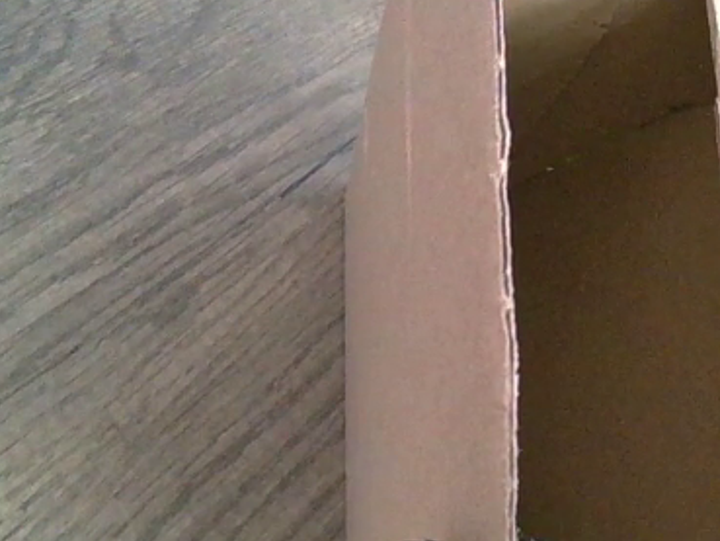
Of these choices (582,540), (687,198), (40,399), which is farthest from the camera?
(40,399)

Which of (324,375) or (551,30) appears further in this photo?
(324,375)

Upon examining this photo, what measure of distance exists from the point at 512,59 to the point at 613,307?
0.248ft

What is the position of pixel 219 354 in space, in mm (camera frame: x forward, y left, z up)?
(298, 52, -32)

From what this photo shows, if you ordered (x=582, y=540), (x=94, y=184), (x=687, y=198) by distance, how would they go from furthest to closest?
(x=94, y=184) → (x=582, y=540) → (x=687, y=198)

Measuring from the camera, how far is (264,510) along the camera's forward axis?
0.290m

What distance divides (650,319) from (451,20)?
0.123 m

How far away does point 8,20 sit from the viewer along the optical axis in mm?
299

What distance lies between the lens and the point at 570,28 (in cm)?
18.8

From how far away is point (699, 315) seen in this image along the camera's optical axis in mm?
180

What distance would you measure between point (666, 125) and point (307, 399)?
175mm

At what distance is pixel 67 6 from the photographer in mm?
308

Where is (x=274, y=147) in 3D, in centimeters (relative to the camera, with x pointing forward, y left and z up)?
(32.6, 3.4, 5.0)

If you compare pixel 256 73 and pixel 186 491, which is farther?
pixel 256 73

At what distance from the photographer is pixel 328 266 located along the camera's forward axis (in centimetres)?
32.3

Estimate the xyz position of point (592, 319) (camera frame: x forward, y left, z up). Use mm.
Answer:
(224, -70, -15)

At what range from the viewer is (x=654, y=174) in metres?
0.199

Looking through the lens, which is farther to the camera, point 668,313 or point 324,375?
point 324,375

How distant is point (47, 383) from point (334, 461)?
0.106 m

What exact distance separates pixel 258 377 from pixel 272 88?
0.397ft

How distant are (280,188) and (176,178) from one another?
0.040m

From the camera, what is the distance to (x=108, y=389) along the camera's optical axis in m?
0.281

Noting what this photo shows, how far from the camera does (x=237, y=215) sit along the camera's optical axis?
31.3 cm
